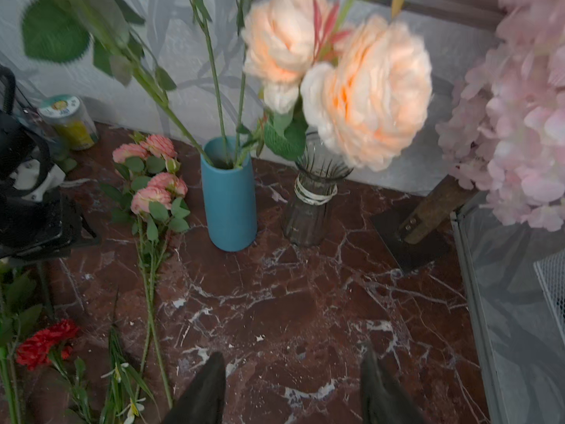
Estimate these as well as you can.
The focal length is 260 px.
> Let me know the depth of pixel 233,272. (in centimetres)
51.7 cm.
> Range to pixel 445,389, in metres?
0.441 m.
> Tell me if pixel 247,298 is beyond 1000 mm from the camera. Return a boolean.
False
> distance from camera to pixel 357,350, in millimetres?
461 mm.
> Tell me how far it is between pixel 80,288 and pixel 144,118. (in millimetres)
417 mm.
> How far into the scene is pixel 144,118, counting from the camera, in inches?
27.3 in.
